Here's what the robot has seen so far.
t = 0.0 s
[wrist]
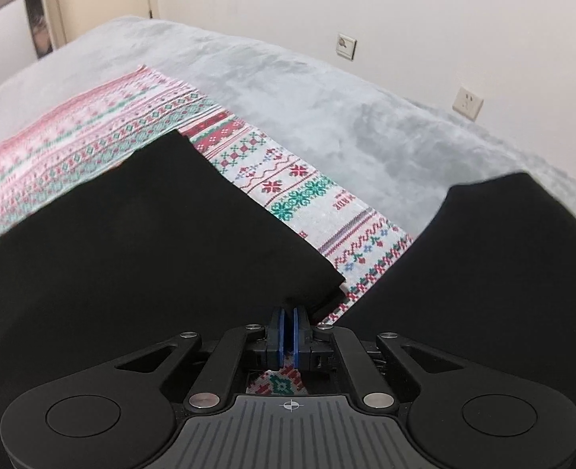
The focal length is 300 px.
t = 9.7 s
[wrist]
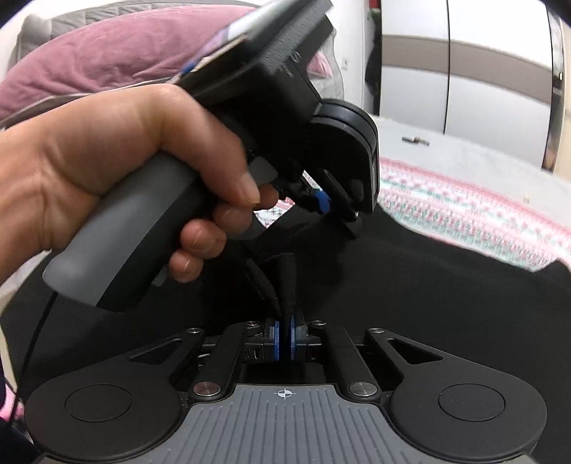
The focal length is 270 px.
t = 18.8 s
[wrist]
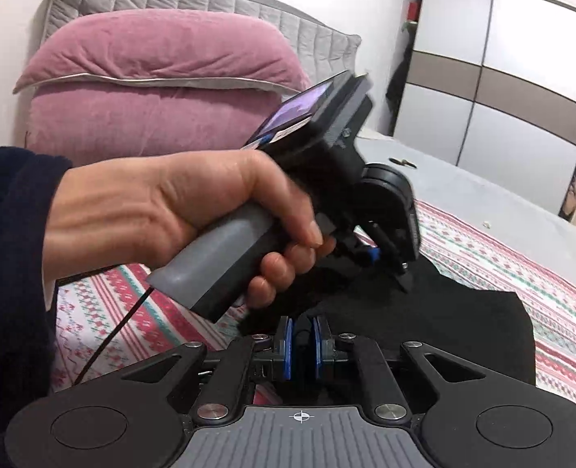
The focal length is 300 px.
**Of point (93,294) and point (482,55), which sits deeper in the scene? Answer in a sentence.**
I'd go with point (482,55).

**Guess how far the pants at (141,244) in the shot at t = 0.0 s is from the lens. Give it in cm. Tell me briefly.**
About 18.6 cm from the camera.

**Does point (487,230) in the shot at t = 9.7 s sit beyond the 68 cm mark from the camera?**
No.

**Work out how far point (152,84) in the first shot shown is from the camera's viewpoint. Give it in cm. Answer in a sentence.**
It's 35.6 cm away.

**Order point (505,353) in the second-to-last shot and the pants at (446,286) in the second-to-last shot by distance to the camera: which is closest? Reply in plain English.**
Point (505,353) in the second-to-last shot, by the look of it.

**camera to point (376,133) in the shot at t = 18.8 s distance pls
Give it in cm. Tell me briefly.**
Around 155.1 cm.

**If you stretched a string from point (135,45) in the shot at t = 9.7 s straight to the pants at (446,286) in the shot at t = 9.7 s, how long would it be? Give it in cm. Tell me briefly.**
Estimated: 46.9 cm.

